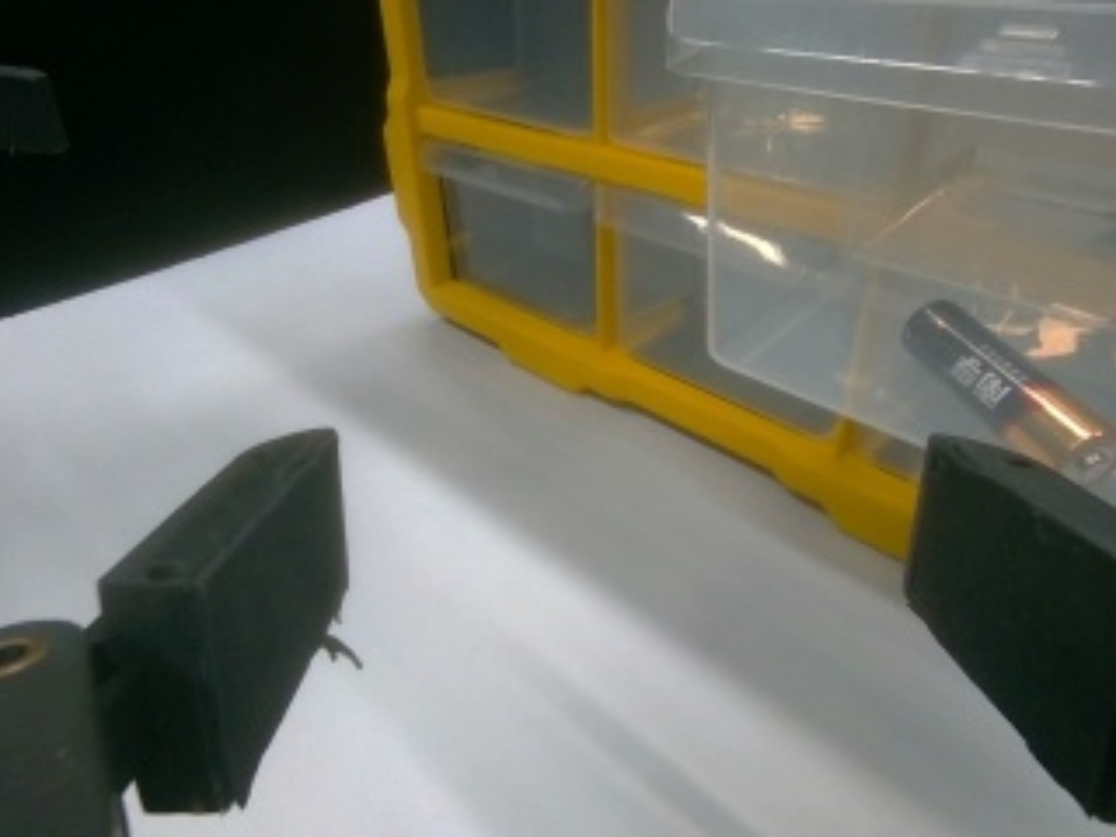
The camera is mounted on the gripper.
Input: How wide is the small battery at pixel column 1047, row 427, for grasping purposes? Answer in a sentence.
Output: Side to side, the width of the small battery at pixel column 1047, row 427 is about 11 mm.
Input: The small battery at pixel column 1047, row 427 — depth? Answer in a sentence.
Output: The photo places the small battery at pixel column 1047, row 427 at a depth of 126 mm.
